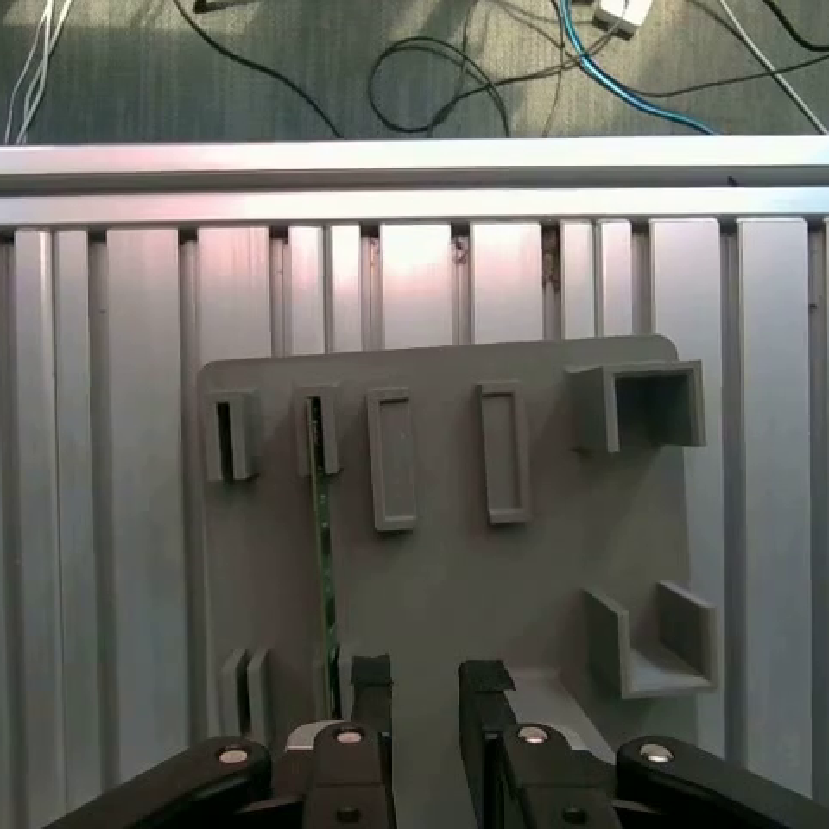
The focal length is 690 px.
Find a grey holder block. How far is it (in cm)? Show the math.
Position in the image: (667, 660)
Edge pixels: (588, 646), (715, 634)
Apparent size = √((715 - 588)² + (646 - 634)²) = 128 px
Actual size ≈ 5.0 cm
Distance = focal length · actual size / apparent size = 690 · 5.0 / 128 = 27.0 cm
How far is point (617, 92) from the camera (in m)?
1.13
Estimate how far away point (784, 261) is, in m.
0.30
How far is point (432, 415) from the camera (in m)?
0.29
